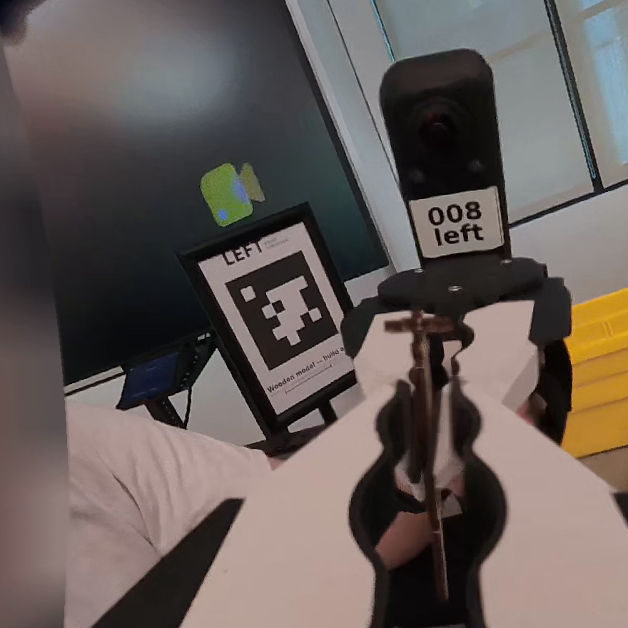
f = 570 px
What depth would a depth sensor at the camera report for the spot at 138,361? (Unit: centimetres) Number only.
198

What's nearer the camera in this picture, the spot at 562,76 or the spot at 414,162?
spot at 414,162

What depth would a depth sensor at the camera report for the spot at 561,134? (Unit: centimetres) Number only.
270

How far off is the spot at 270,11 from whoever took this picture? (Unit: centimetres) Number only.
154

